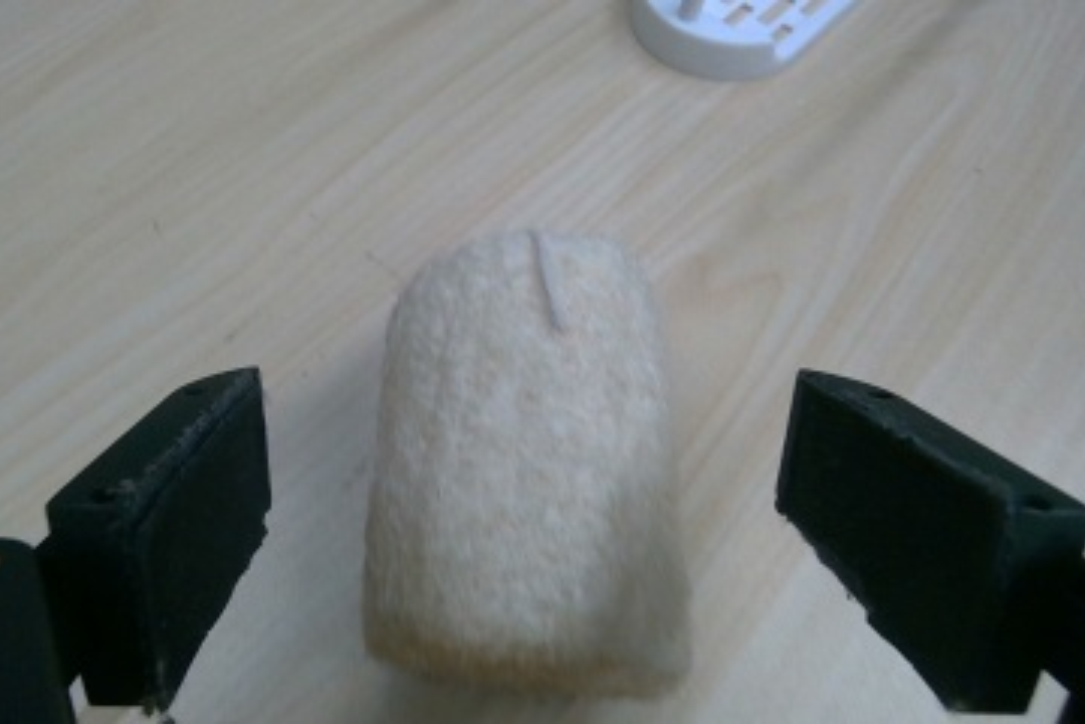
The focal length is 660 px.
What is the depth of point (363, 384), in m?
0.187
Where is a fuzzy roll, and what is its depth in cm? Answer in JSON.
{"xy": [522, 454], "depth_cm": 11.3}
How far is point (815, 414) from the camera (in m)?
0.087
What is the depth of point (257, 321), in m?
0.198
